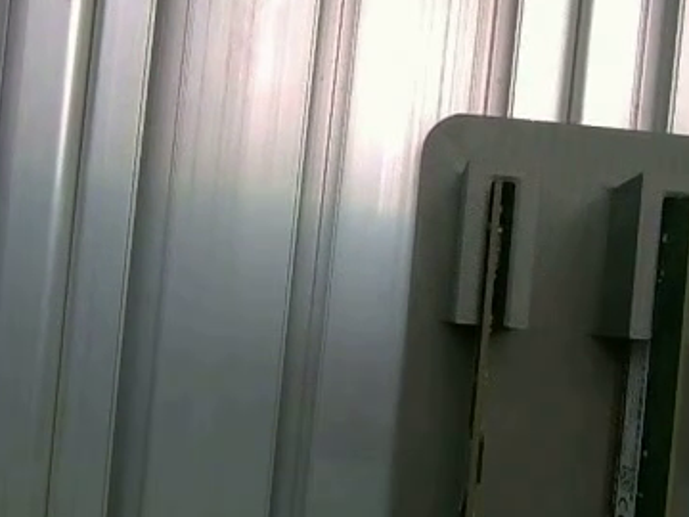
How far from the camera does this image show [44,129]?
191 mm

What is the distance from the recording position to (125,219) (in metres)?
0.188

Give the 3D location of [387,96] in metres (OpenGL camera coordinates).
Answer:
(0.011, 0.039, -0.186)

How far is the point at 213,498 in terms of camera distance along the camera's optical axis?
18.0 centimetres

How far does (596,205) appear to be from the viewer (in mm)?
175

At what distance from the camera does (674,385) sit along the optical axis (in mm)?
144

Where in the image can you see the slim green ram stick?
[481, 406]

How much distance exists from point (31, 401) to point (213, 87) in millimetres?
88

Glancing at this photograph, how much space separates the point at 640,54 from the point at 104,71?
0.131 metres

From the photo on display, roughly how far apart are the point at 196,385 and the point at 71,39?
3.51 inches

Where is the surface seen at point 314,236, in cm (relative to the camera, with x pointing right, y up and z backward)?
(-0.7, 0.5, -18.5)

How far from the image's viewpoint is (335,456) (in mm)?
179

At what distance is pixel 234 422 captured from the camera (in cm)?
18.2

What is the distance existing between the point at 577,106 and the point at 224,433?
0.117m

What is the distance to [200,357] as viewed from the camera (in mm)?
184

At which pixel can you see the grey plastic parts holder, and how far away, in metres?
(561,426), 0.171 metres
